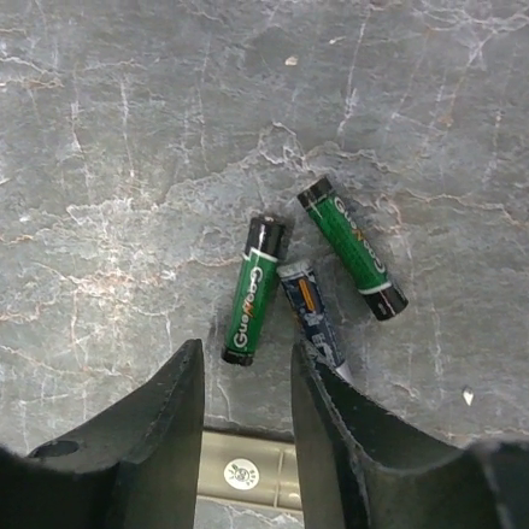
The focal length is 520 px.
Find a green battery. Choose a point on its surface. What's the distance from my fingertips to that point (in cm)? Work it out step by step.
Where the fingertips would meet: at (247, 349), depth ≈ 15.0 cm
Green battery: at (321, 201), depth ≈ 13.9 cm
Forward = object depth - fingertip depth = 13.9 - 15.0 = -1.1 cm
Right of the fingertips ≈ 2.0 cm
Down from the fingertips ≈ -4.0 cm
Total distance = √(forward² + right² + down²) = √((-1.1)² + 2.0² + (-4.0)²) = 4.6 cm
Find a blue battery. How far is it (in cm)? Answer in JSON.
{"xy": [295, 274], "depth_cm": 14.3}
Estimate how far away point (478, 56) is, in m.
0.13
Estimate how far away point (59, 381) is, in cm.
16.8
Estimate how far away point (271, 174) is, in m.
0.15
